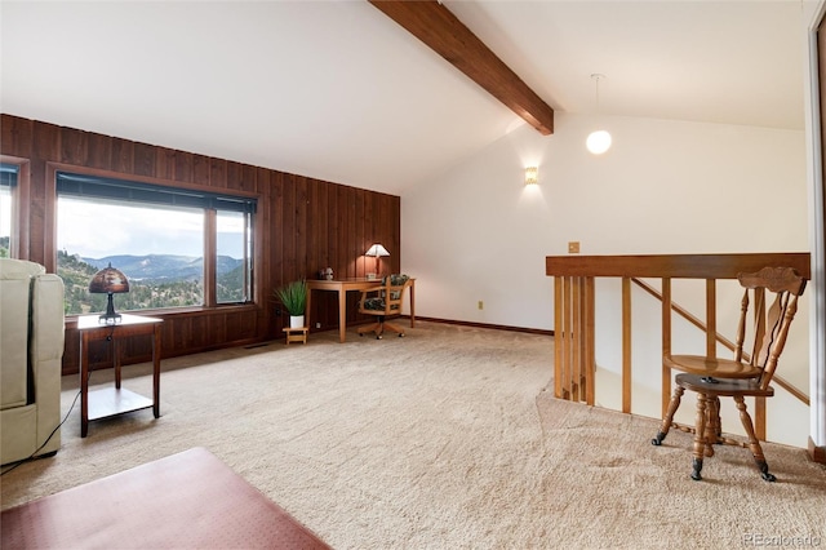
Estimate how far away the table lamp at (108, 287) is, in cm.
229.1
